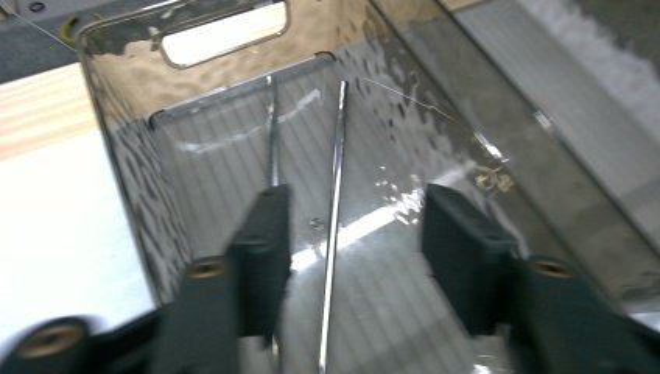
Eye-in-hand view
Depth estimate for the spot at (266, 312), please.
Around 7.6 cm.
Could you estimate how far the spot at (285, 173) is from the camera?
Roughly 22.5 cm from the viewpoint.
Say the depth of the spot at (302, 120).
About 24.4 cm from the camera.
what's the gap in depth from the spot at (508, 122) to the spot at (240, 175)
4.4 cm.
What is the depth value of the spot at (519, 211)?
Somewhere near 15.1 cm.
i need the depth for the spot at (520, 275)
It's roughly 6.7 cm from the lens.
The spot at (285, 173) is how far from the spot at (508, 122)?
roughly 13.5 cm
